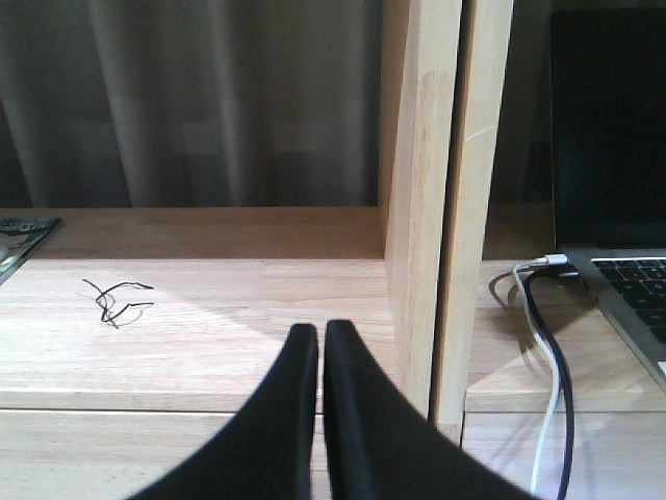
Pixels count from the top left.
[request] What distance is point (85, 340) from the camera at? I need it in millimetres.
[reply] Roughly 384 millimetres.
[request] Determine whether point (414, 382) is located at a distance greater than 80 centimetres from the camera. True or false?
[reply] False.
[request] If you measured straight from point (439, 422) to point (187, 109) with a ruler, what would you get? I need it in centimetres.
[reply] ~46.8 centimetres
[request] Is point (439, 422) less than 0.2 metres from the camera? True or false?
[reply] False.
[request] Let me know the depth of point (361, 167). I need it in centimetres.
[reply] Somewhere near 65.6 centimetres.
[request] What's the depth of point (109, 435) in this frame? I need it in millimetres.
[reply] It's 353 millimetres away.
